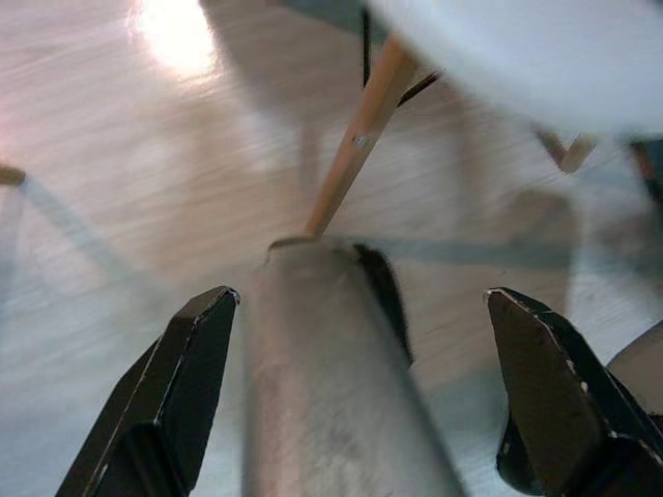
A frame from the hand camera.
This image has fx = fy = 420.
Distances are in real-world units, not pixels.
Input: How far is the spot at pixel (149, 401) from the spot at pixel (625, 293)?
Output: 70.8 cm
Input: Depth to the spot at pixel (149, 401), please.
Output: 6.8 cm
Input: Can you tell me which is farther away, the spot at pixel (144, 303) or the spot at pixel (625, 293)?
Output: the spot at pixel (625, 293)
